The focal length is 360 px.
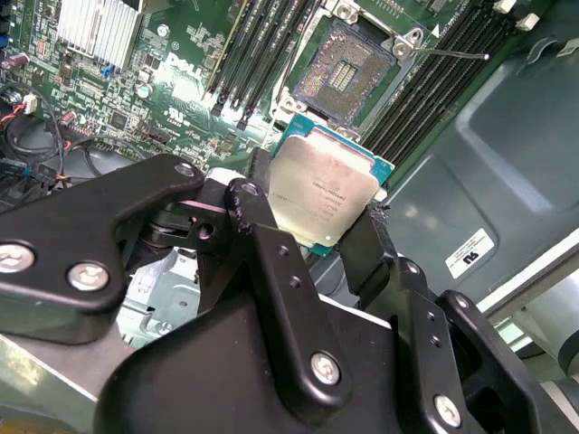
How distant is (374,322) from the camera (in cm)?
9.2

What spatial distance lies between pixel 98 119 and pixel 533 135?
0.299 metres

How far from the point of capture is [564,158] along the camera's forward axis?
0.586ft

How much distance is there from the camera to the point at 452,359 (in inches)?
3.25

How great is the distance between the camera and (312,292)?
0.078 m

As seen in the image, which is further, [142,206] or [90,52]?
[90,52]

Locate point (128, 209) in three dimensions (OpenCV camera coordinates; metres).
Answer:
(-0.035, -0.001, 0.079)

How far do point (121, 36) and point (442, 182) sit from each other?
0.241 metres

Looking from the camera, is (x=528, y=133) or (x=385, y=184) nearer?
(x=528, y=133)

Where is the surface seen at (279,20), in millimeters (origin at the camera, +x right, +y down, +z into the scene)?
(-6, -128, 233)

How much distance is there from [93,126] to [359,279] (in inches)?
9.81

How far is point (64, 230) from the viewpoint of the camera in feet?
0.215

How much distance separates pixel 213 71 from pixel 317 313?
226 mm

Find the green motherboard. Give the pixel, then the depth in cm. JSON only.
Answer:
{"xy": [173, 90], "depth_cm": 26.2}

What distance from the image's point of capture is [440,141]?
0.277m

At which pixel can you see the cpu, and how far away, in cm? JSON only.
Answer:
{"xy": [326, 193], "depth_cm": 14.2}

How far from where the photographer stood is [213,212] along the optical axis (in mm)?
104

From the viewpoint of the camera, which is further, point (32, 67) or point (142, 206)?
point (32, 67)

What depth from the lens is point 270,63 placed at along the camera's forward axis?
0.816 feet
